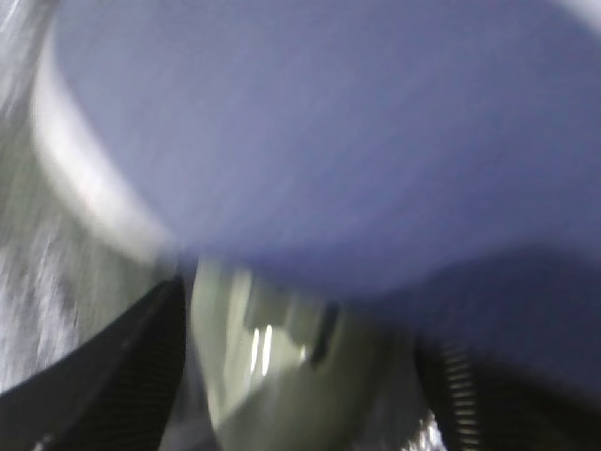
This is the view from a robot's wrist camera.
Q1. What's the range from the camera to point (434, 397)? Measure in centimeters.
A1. about 8.6 cm

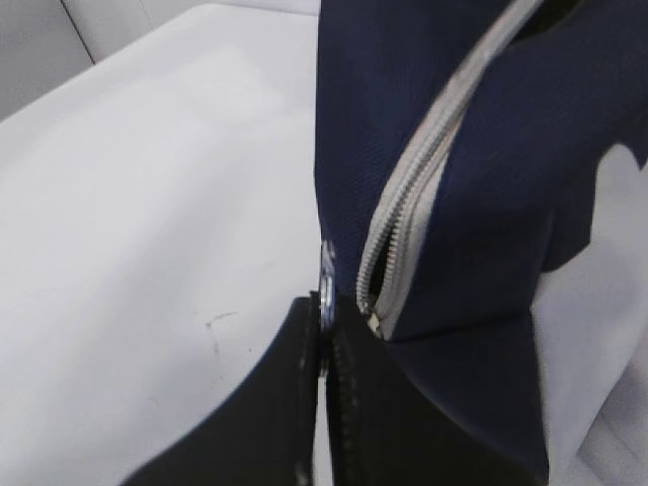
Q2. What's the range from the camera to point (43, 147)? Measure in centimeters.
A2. about 53.6 cm

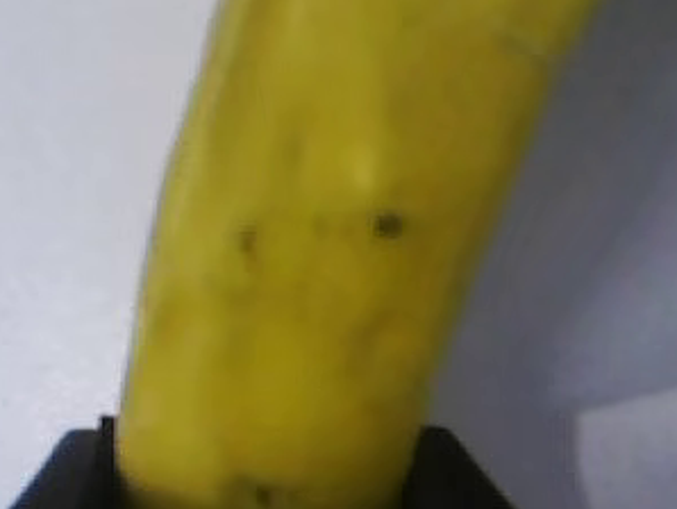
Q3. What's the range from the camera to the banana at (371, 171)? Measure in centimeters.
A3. about 9.0 cm

